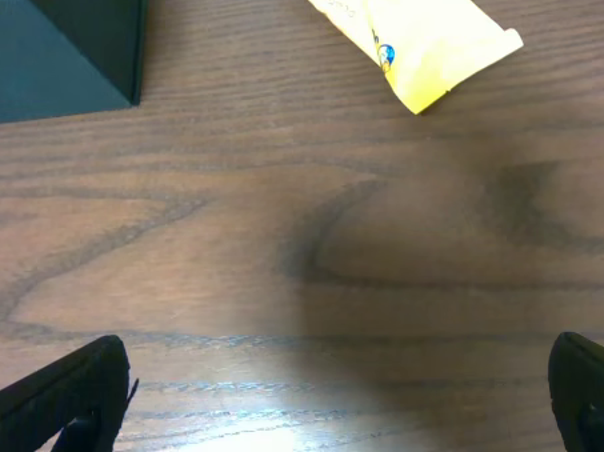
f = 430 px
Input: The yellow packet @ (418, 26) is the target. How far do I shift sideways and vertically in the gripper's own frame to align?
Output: 3.7 centimetres right; 6.6 centimetres up.
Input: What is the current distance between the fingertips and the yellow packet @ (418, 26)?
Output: 15.3 centimetres.
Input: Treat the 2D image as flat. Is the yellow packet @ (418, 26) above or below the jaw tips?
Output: Above.
